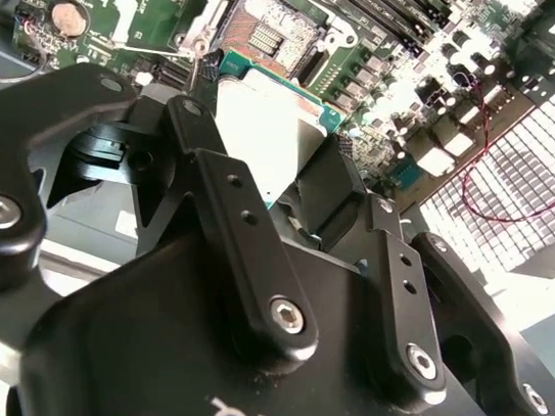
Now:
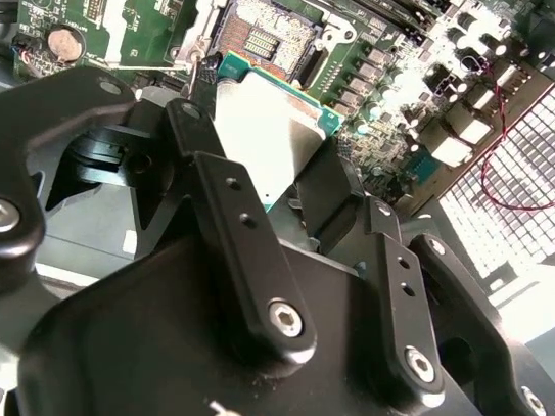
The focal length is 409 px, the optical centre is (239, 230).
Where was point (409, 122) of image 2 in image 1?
[398, 129]
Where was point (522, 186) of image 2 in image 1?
[499, 199]
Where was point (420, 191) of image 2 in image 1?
[402, 197]
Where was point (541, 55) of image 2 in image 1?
[525, 78]
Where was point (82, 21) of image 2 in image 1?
out of view
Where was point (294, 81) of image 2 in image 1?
[294, 79]
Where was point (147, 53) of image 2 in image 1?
[152, 36]
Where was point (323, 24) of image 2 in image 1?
[327, 26]
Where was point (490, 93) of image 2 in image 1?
[475, 109]
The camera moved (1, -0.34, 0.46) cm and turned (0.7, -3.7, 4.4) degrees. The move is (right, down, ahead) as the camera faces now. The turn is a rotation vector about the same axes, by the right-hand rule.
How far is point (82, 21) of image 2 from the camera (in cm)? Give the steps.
Same point in image 1: out of view, so can't triangulate
Depth ≈ 22.9 cm
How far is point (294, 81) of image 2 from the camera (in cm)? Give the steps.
Same point in image 1: (294, 79)
Lens distortion: small
With the camera's turn undone = (294, 79) rotated by (-0.7, 3.7, -4.4) degrees = (309, 78)
Parallax in x = 309 - 294 = 15 px
Pixels from centre = 309 - 239 = 70 px
Depth = (focal length × move right - pixels from centre × move ahead) / parallax = (409 × 1 - 70 × 0.46) / 15 = (409 - 32.2) / 15 = 376.8 / 15 = 25.1 cm
